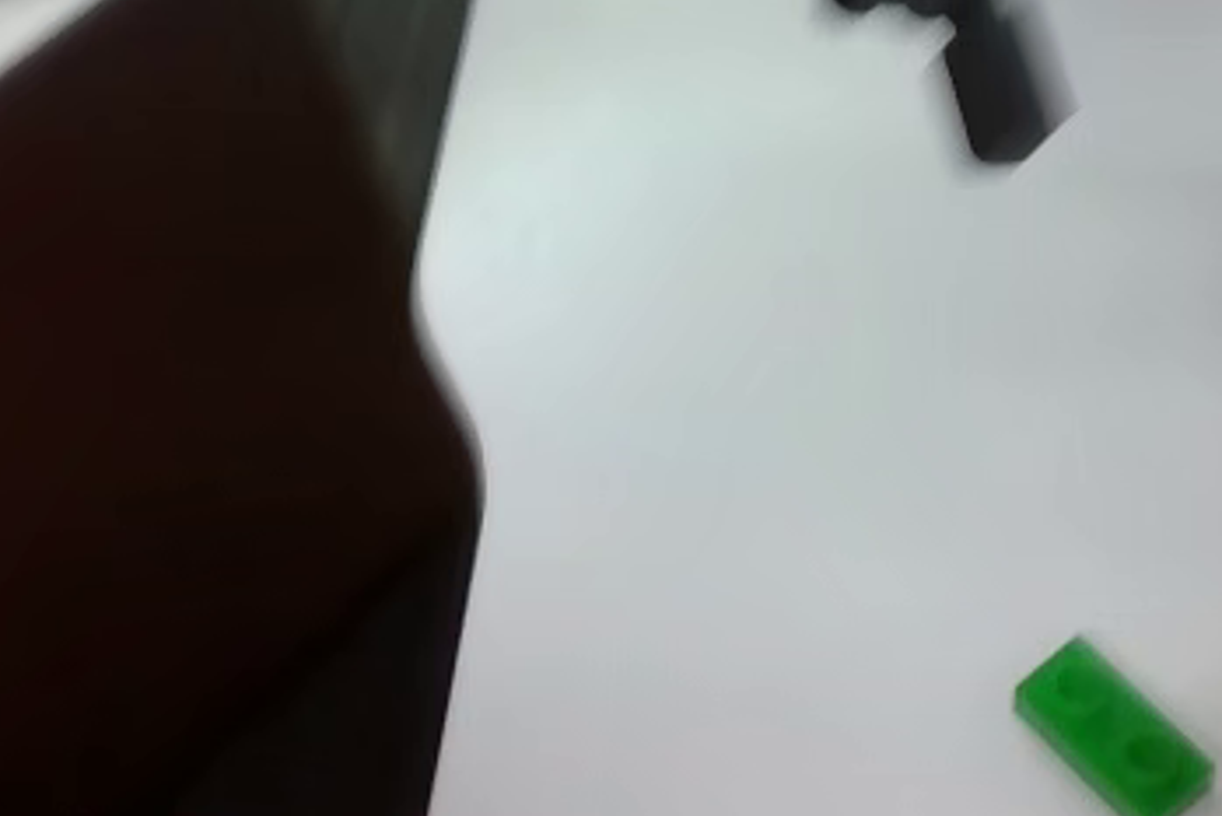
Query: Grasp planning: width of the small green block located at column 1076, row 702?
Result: 0.7 inches
